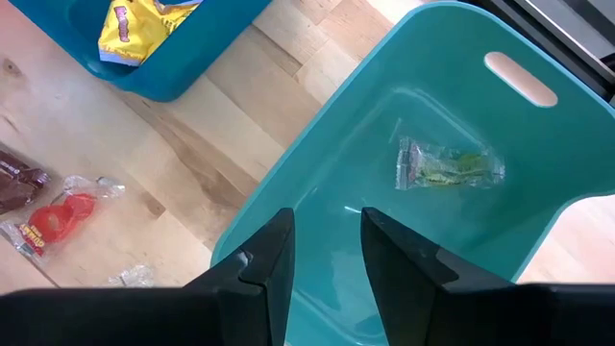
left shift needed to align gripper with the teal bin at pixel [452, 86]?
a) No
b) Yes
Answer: a
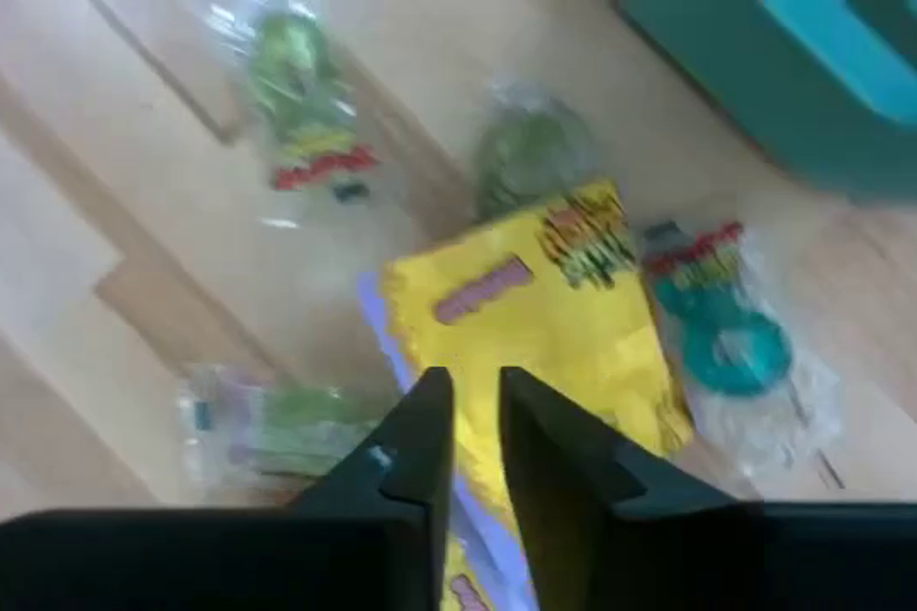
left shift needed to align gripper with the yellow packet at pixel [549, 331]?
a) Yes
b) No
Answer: b
